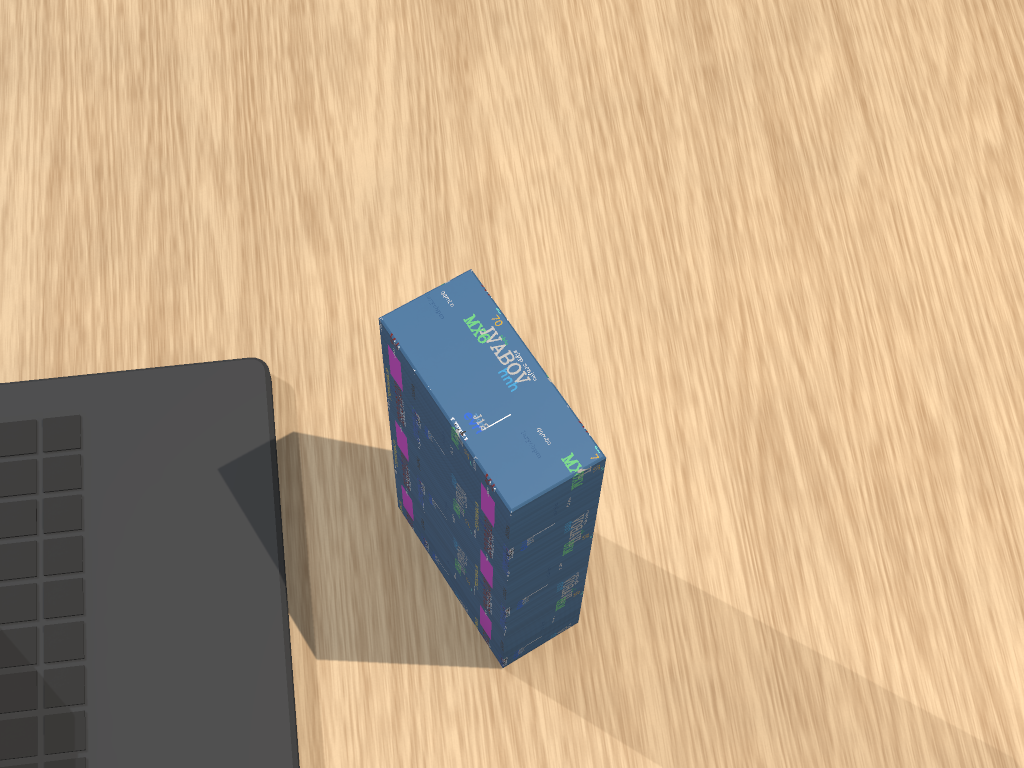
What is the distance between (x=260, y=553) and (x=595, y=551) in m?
0.143

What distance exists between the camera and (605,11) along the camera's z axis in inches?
33.95

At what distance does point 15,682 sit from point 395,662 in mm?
154

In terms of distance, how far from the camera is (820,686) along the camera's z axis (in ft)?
2.314

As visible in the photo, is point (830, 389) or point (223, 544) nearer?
point (223, 544)

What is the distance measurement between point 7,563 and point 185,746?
0.366 ft

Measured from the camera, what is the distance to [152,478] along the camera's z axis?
72.9cm

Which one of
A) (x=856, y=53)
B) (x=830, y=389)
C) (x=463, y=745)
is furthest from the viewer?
(x=856, y=53)

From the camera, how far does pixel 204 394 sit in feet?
2.451

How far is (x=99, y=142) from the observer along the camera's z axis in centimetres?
82.0

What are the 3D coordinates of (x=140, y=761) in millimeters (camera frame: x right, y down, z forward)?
(-148, 150, 674)

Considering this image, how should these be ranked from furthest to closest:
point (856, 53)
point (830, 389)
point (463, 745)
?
point (856, 53) > point (830, 389) > point (463, 745)

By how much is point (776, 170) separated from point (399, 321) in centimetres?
30.1

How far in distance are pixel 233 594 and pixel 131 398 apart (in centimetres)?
10.4

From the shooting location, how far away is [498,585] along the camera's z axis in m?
0.629

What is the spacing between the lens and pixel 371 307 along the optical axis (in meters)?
0.782

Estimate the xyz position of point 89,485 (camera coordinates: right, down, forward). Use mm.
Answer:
(-181, 44, 726)

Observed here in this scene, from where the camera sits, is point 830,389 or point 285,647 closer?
point 285,647

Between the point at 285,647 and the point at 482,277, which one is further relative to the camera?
the point at 482,277

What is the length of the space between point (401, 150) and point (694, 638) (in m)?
0.278

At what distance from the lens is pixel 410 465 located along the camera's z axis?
666mm

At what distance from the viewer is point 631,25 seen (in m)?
0.859

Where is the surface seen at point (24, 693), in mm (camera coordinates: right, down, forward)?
(-197, 125, 684)
